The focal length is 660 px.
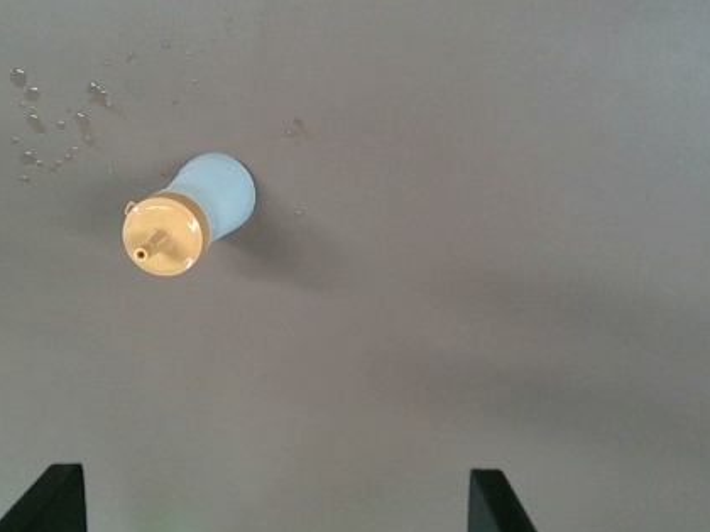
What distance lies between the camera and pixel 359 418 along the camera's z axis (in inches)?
24.85

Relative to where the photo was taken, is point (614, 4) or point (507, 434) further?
point (507, 434)

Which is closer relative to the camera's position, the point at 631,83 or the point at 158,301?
the point at 631,83

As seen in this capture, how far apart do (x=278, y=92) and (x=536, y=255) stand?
265mm

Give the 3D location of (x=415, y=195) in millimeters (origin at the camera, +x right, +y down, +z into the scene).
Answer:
(51, -62, 567)

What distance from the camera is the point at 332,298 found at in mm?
596

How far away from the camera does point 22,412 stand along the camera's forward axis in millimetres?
636

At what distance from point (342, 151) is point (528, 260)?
7.47 inches

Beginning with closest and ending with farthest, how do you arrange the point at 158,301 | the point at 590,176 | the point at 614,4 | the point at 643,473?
the point at 614,4, the point at 590,176, the point at 158,301, the point at 643,473

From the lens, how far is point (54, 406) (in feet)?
2.078

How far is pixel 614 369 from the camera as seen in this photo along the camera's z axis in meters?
0.612

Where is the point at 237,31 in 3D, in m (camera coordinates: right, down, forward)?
(-0.097, -0.194, 0.529)

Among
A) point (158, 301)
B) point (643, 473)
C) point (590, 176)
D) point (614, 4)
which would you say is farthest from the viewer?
point (643, 473)

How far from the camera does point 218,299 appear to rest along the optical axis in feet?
1.964

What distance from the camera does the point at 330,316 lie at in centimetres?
60.1

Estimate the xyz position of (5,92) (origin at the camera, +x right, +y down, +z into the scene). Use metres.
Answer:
(-0.302, -0.151, 0.545)

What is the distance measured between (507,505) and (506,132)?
45.8 centimetres

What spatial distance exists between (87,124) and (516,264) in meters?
0.395

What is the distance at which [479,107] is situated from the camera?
0.545m

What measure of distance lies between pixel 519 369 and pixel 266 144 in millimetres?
308

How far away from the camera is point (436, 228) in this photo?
576mm

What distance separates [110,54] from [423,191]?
0.290m

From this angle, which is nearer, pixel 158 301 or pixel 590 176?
pixel 590 176
